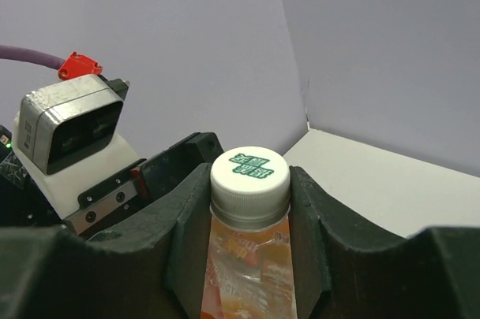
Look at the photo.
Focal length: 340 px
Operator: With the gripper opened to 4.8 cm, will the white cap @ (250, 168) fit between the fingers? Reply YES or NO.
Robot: YES.
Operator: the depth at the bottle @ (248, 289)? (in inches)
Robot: 5.5 in.
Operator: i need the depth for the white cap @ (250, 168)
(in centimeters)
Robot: 12.5 cm.
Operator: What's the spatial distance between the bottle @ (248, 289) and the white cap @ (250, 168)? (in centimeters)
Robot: 5.3 cm.
